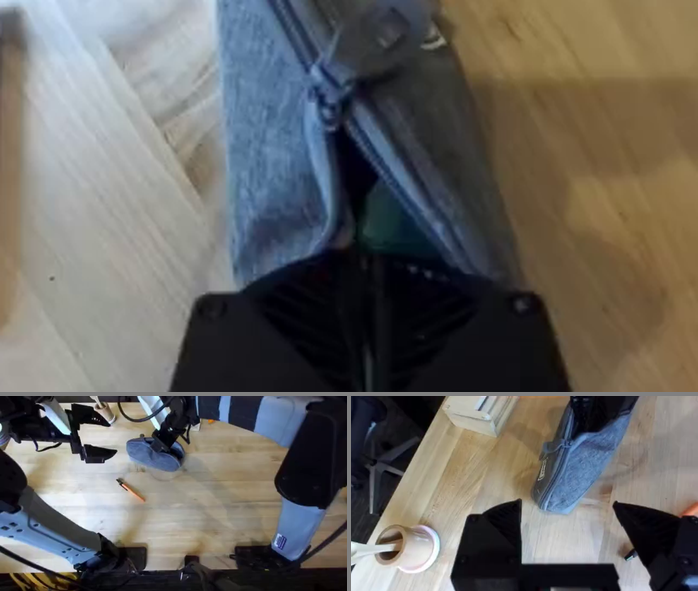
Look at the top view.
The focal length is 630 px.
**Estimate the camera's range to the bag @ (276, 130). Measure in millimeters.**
Estimated at 205 millimeters.

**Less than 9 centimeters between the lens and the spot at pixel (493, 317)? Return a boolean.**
False

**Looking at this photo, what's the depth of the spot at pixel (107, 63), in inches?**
Depth: 11 inches.

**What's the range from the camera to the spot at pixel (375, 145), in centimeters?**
About 19 centimeters.

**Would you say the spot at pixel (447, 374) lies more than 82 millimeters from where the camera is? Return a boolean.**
True

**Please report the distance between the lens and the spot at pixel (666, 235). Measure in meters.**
0.25 meters or so.

